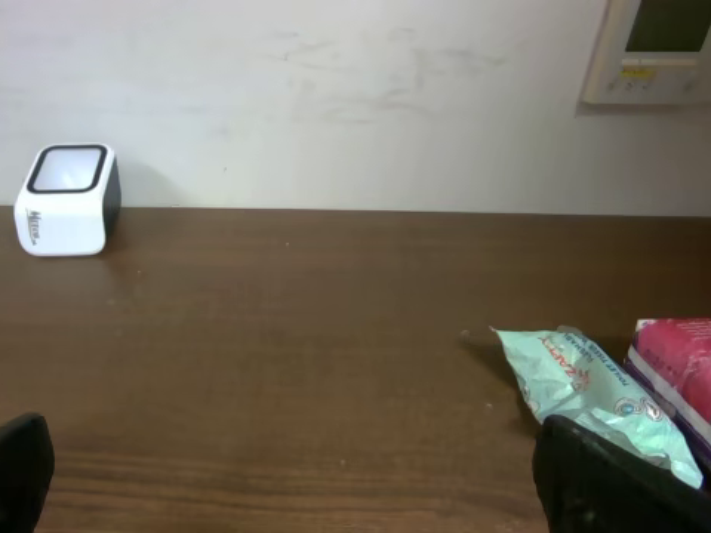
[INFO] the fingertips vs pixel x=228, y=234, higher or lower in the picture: lower
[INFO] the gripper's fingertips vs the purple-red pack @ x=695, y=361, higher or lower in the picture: lower
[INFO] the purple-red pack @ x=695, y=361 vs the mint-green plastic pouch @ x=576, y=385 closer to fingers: the mint-green plastic pouch
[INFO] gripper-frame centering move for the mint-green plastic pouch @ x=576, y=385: 17.9 cm right / 12.1 cm down
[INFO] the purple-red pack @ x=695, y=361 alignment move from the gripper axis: 25.2 cm right / 10.6 cm down
